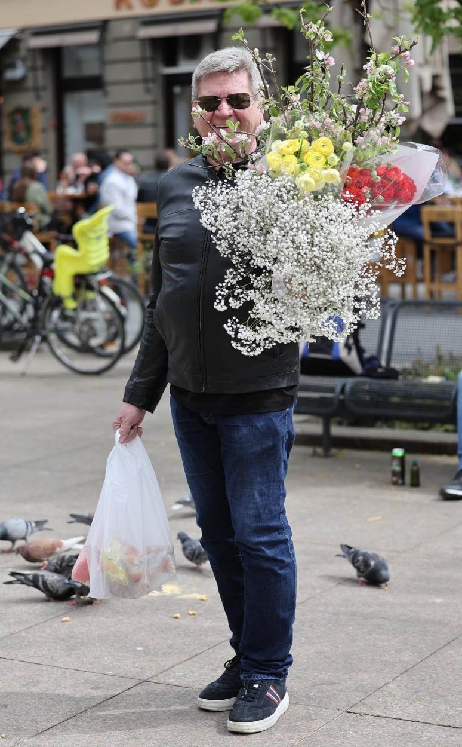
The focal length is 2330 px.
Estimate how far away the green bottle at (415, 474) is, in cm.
1307.8
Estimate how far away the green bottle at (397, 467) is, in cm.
1312.5
